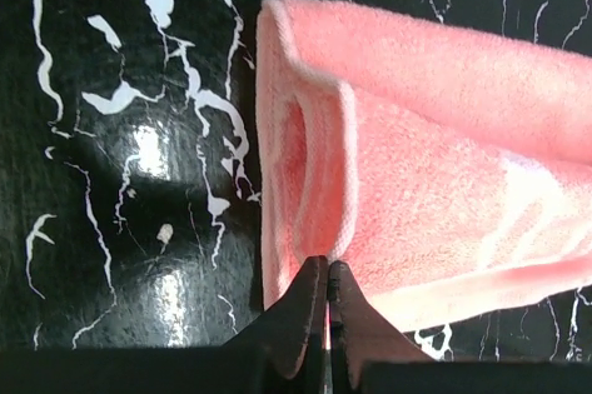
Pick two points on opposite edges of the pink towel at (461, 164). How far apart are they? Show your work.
True size ≈ 13.5 cm
Endpoints: (433, 324), (485, 34)
Size in the image = √((485 - 433)² + (324 - 34)²) = 295 px
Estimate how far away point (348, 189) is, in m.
0.141
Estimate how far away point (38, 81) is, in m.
0.143
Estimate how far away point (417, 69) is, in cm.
18.9
